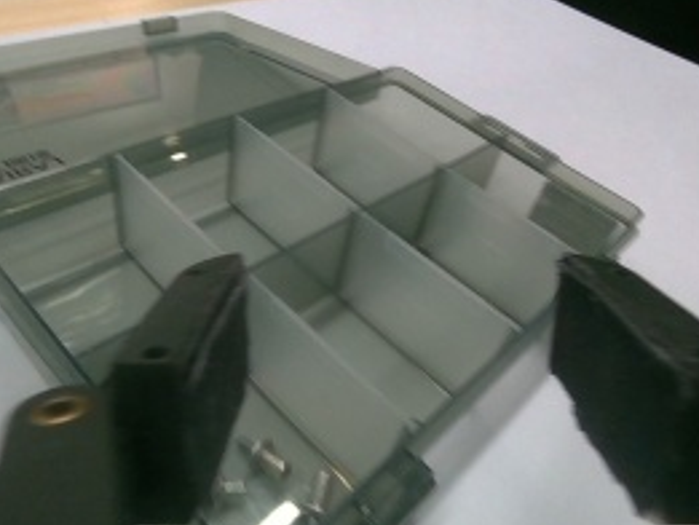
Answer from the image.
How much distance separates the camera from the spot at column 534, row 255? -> About 206 mm.
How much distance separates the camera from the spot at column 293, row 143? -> About 249 mm.
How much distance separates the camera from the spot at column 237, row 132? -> About 215 mm.
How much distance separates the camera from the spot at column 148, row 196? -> About 176 mm.
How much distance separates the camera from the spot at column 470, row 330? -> About 174 mm.
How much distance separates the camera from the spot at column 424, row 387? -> About 193 mm.
